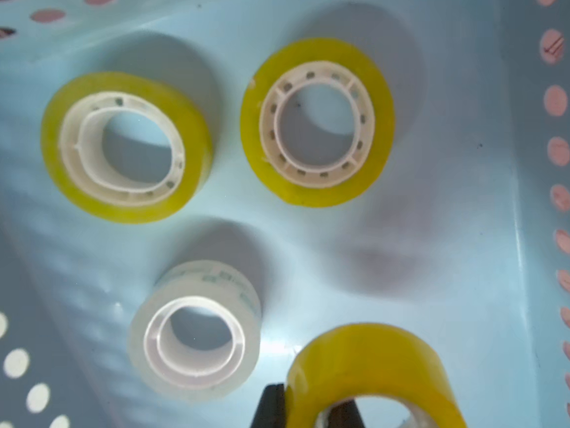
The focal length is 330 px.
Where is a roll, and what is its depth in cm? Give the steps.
Location: (97, 96)
Edges: (106, 219), (143, 78)
Apparent size = √((143 - 106)² + (219 - 78)²) = 146 px
Actual size ≈ 4.4 cm
Depth = focal length · actual size / apparent size = 330 · 4.4 / 146 = 9.9 cm
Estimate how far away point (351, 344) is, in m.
0.086
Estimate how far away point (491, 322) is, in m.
0.147
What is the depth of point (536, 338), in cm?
14.9
